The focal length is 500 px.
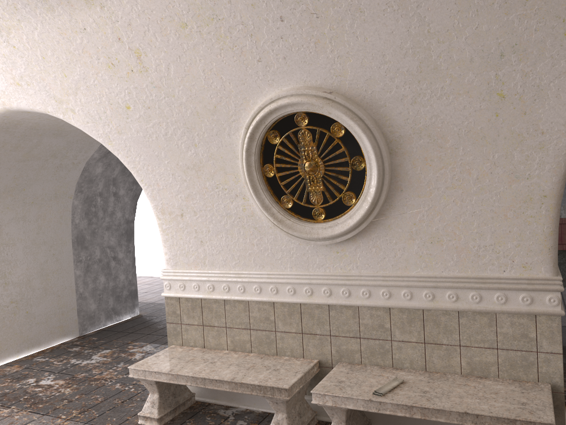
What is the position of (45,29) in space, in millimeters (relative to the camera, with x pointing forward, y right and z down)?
(3957, -1880, -1445)

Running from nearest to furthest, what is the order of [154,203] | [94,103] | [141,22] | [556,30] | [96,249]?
[556,30] → [141,22] → [94,103] → [154,203] → [96,249]

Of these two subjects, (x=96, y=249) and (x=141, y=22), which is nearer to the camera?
(x=141, y=22)

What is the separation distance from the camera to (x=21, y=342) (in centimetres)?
637

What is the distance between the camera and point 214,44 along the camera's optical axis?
11.9 feet

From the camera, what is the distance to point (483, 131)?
10.8 feet

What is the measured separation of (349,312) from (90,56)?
2.94m

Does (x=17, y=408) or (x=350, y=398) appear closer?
(x=350, y=398)

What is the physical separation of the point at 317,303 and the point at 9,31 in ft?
11.0

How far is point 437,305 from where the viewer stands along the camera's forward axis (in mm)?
3667

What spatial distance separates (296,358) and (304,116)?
1990 mm

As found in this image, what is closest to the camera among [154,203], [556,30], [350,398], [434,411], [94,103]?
[556,30]

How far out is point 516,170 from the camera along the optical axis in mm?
3298

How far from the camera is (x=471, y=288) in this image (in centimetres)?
355

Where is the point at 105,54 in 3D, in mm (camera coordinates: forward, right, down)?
(3985, -1412, -1257)

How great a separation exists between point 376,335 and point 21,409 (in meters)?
3.43

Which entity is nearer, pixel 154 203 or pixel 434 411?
pixel 434 411

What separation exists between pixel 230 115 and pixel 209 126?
24cm

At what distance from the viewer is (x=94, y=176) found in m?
7.20

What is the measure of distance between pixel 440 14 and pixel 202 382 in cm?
311

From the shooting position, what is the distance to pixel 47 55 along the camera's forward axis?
4168 millimetres

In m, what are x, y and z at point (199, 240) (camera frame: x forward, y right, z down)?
(4.55, -0.76, 0.25)

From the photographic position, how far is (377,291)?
3.87 metres
